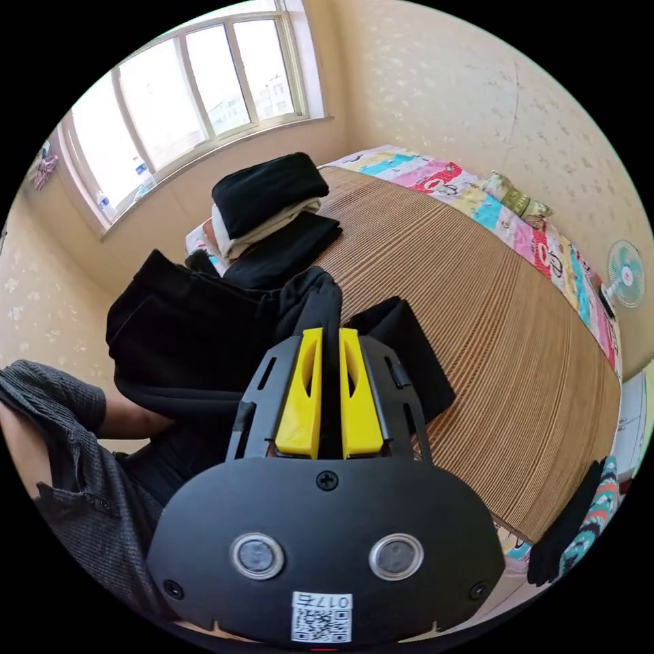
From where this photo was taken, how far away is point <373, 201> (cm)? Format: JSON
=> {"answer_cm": 83.9}
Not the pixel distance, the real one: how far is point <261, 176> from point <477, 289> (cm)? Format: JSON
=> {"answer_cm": 93.2}
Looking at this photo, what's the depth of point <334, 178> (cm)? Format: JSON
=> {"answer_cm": 103.8}
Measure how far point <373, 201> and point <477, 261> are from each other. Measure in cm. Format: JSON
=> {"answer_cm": 59.2}
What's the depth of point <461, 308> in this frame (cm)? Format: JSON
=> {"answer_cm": 50.9}
